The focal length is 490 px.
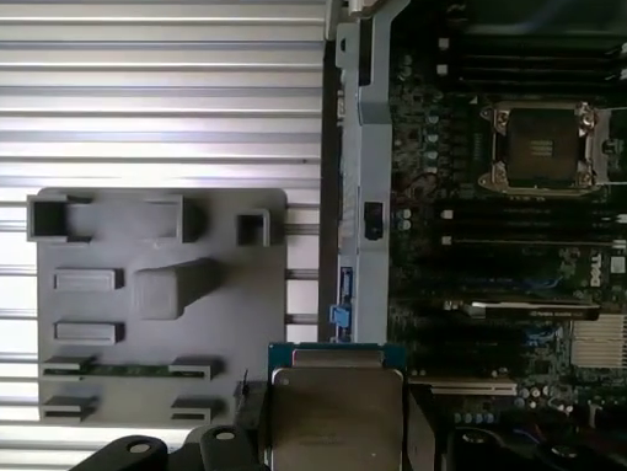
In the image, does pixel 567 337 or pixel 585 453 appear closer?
pixel 585 453

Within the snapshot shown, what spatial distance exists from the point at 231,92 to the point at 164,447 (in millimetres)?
368

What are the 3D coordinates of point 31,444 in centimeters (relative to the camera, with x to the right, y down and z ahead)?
(-25.8, 19.1, 42.7)

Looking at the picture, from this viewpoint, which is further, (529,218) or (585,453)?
(529,218)

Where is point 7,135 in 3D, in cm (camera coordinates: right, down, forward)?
(-27.2, -8.9, 42.4)

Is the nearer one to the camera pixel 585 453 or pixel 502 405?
pixel 585 453

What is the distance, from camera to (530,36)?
40.5 cm

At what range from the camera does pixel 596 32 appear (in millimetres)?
401

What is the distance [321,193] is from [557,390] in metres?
0.257

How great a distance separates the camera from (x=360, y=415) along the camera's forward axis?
6.13 inches

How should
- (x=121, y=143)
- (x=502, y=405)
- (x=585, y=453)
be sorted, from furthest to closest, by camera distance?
1. (x=121, y=143)
2. (x=502, y=405)
3. (x=585, y=453)

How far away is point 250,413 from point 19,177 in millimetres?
396

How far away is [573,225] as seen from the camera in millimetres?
406

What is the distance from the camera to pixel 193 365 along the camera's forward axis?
1.304 feet

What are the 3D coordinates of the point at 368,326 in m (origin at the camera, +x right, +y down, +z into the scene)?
(0.029, 0.048, 0.255)

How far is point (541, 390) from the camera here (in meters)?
0.405

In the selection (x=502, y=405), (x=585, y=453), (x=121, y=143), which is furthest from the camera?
(x=121, y=143)

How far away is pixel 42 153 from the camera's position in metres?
0.424

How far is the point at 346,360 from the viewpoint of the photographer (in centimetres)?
15.8

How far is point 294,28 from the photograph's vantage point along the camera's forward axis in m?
0.424

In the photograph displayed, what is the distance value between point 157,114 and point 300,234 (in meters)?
0.163

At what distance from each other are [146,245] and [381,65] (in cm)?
25.5

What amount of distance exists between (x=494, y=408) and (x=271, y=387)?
306 millimetres
